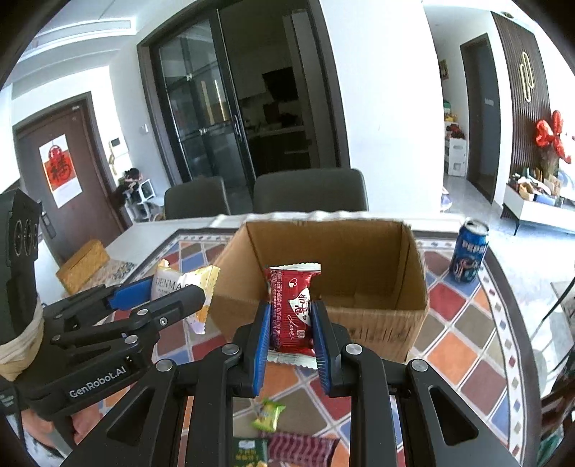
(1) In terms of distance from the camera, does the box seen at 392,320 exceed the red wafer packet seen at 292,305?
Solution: Yes
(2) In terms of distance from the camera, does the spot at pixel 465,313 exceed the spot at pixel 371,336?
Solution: Yes
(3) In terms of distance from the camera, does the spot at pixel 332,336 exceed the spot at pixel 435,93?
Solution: No
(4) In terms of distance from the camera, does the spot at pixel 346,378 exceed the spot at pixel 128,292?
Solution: No
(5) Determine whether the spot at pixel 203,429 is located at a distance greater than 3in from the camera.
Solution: No
